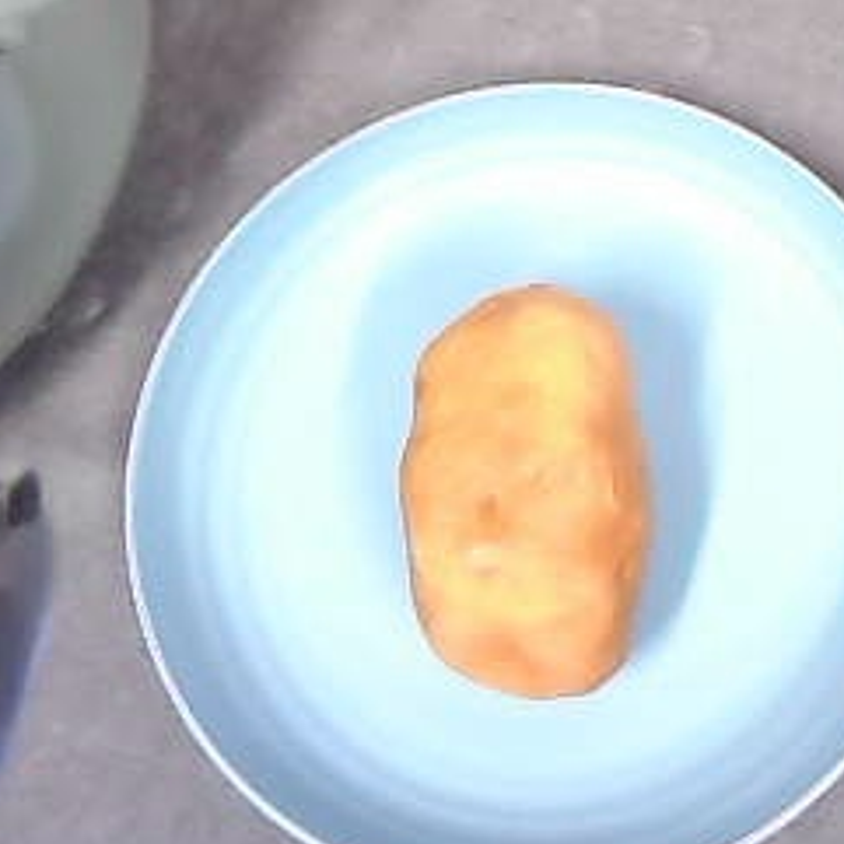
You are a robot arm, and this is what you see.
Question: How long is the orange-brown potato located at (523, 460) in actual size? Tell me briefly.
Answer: Looks like 0.090 metres.

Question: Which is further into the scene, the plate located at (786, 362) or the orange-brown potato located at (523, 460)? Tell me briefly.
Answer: The plate is further.

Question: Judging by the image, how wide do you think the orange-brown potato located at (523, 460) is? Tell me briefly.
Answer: Approximately 0.055 metres.

